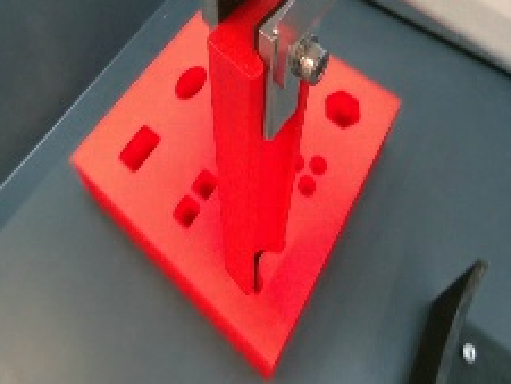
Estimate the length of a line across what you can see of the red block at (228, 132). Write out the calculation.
Real size ≈ 22.4 cm
Edge pixels: (157, 58), (333, 239)
Size in the image = sqrt((333 - 157)^2 + (239 - 58)^2) = 252 px
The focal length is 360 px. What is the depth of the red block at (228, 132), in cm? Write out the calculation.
Depth = focal length * real size / size in the image = 360 * 22.4 / 252 = 32.0 cm
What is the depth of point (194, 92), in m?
0.386
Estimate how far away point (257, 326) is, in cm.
26.1
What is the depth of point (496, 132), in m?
0.384
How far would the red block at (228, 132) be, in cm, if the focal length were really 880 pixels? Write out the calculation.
Depth = focal length * real size / size in the image = 880 * 22.4 / 252 = 78.2 cm
